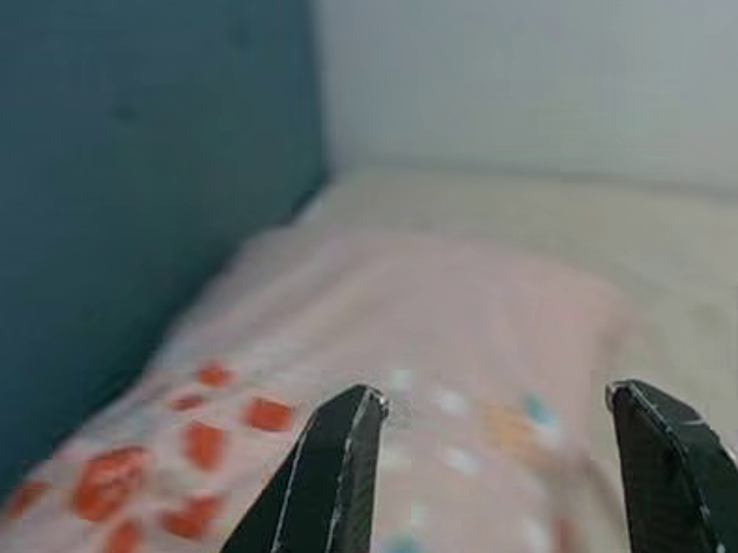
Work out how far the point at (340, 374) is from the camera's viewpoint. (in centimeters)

51.7 cm

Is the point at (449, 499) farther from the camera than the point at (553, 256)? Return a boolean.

false

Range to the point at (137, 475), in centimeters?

42.5 cm

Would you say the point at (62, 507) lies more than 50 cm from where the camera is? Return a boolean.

false

